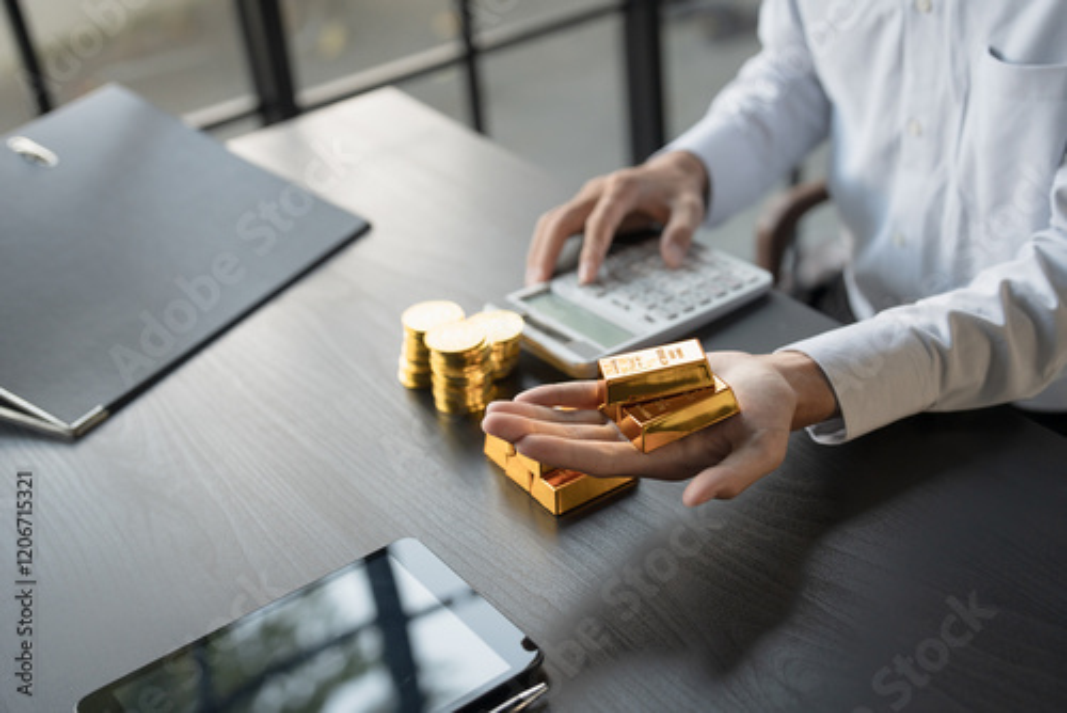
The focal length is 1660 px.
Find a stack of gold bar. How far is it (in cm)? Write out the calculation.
Pixel: (551, 479)
Edge pixels: (485, 453), (619, 492)
Apparent size = sqrt((619 - 485)^2 + (492 - 453)^2) = 140 px
Actual size: about 7.5 cm
Depth = focal length * actual size / apparent size = 1660 * 7.5 / 140 = 88.9 cm
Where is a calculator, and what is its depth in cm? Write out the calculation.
Pixel: (632, 304)
Edge pixels: (523, 331), (765, 270)
Apparent size = sqrt((765 - 523)^2 + (331 - 270)^2) = 250 px
Actual size: about 15.5 cm
Depth = focal length * actual size / apparent size = 1660 * 15.5 / 250 = 102.9 cm
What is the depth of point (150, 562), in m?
0.876
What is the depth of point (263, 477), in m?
0.932
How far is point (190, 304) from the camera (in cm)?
107.9
